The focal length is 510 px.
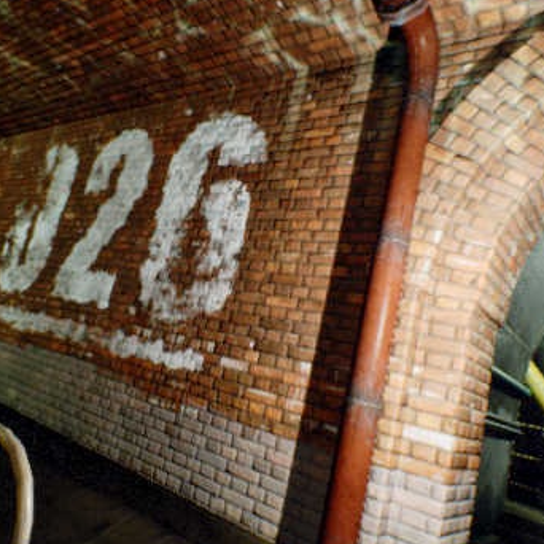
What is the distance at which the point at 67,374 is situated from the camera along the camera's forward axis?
206 inches

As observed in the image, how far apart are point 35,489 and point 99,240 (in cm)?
259

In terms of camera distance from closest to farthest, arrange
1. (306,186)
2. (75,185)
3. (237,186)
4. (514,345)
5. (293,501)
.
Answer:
(293,501), (306,186), (237,186), (75,185), (514,345)

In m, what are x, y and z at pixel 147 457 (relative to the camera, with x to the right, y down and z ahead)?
(-1.08, 1.57, 4.29)

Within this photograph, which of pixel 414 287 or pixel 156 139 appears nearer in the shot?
pixel 414 287

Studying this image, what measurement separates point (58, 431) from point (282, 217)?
10.4 ft

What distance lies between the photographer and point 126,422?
4.54 metres

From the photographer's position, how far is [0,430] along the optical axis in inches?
71.5

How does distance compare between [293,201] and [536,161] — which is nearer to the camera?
[536,161]

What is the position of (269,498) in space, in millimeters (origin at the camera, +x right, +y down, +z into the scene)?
(-37, 1556, 3576)

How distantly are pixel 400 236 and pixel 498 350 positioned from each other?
13.0 ft

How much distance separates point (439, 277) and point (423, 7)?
1.67 meters

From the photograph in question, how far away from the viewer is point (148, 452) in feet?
14.1

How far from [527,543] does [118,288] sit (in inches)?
237

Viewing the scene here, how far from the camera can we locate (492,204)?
132 inches

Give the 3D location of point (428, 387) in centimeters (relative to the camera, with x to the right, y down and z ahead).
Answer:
(95, 71, 328)

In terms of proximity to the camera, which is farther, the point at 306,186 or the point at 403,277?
the point at 306,186

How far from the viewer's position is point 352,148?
13.3 ft

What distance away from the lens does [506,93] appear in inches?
132

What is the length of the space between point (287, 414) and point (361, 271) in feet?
3.77

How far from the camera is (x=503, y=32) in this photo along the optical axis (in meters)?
3.64

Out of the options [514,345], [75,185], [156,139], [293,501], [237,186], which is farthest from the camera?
[514,345]

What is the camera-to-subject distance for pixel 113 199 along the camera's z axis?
18.7 feet
